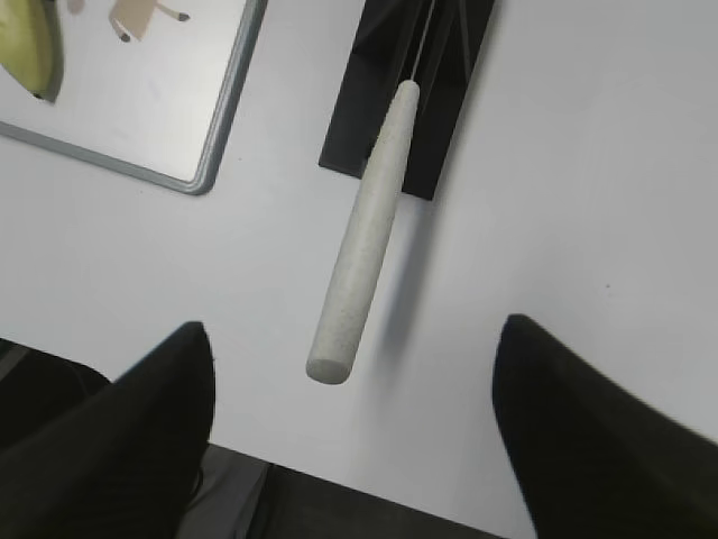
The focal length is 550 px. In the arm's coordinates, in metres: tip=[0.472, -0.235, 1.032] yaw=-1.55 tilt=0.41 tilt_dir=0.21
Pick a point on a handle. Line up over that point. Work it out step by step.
Handle: at (352, 285)
Spot straight below the gripper: (370, 306)
Gap right in the picture ≈ -0.007 m
Gap up in the picture ≈ 0.009 m
Picture right, in the arm's axes = (cos(yaw), sin(yaw)) = (cos(-1.55), sin(-1.55)) = (0.021, -1.000)
Picture up, in the arm's axes = (-sin(yaw), cos(yaw)) = (1.000, 0.021)
Move = gap right × picture right + gap up × picture up = -0.007 × (0.021, -1.000) + 0.009 × (1.000, 0.021) = (0.009, 0.007) m
New position = tip + move = (0.472, -0.235) + (0.009, 0.007) = (0.481, -0.228) m
Distance to move = √(0.009² + 0.007²) = 0.011 m
Lined up before moving (within 0.02 m)? 0.011 < 0.02, so yes
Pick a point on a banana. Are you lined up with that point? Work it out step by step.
Banana: at (26, 38)
Spot straight below the gripper: (370, 306)
Gap right in the picture ≈ -0.201 m
Gap up in the picture ≈ 0.141 m
Picture right, in the arm's axes = (cos(yaw), sin(yaw)) = (cos(-1.55), sin(-1.55)) = (0.021, -1.000)
Picture up, in the arm's axes = (-sin(yaw), cos(yaw)) = (1.000, 0.021)
Move = gap right × picture right + gap up × picture up = -0.201 × (0.021, -1.000) + 0.141 × (1.000, 0.021) = (0.137, 0.204) m
New position = tip + move = (0.472, -0.235) + (0.137, 0.204) = (0.609, -0.031) m
Distance to move = √(0.137² + 0.204²) = 0.246 m
Lined up (within 0.02 m)? 0.246 ≥ 0.02, so no
